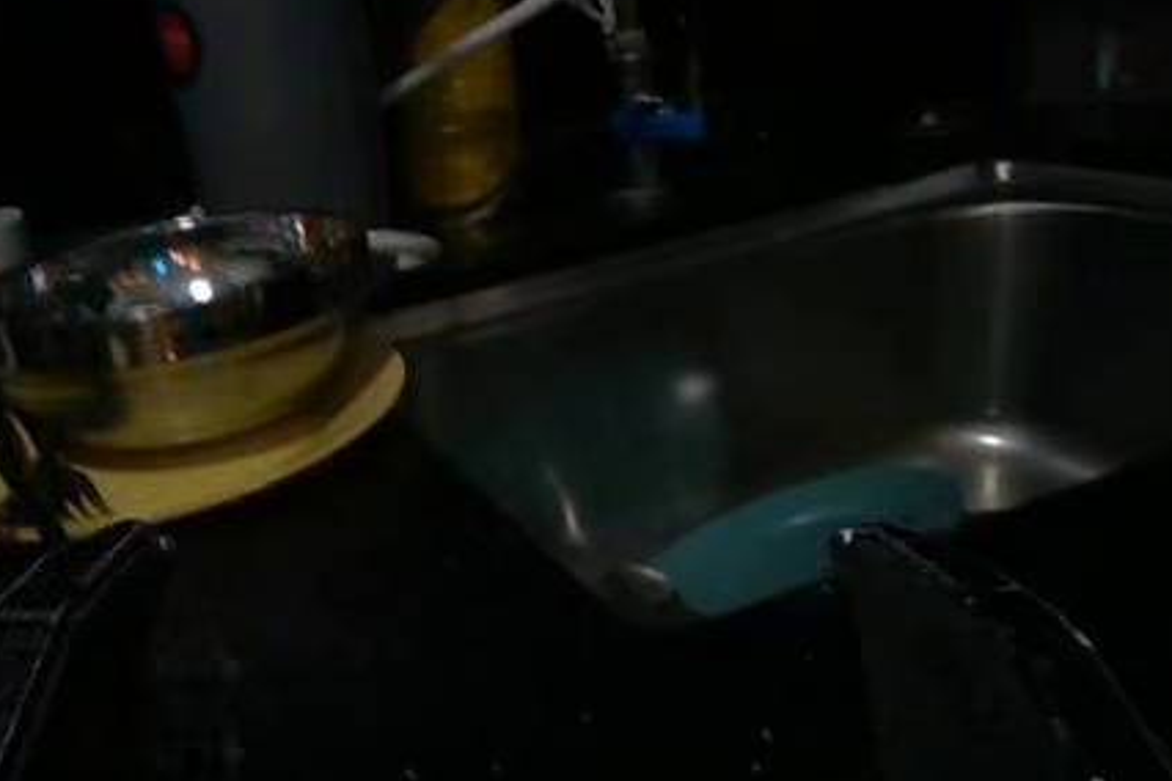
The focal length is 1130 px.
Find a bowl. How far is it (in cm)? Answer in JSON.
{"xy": [191, 328], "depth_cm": 40.6}
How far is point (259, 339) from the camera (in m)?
0.421
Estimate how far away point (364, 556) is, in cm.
36.2
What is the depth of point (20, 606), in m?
0.085
